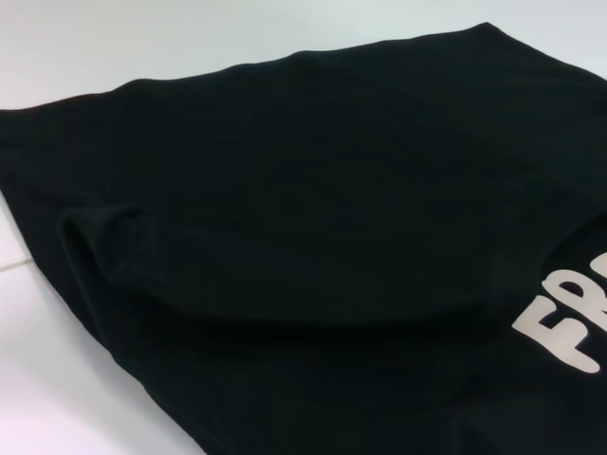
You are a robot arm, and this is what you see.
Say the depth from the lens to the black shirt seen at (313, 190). Roughly 35.6 cm
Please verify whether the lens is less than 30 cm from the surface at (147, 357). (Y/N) Y
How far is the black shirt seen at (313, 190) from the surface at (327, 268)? Roughly 7.7 cm
